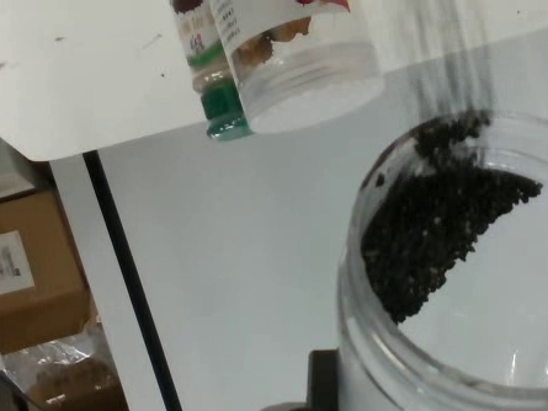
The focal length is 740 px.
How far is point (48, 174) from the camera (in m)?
1.245
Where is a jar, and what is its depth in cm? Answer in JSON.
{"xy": [301, 54], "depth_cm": 30.4}
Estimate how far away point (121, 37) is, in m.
0.499
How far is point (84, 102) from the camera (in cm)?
60.6
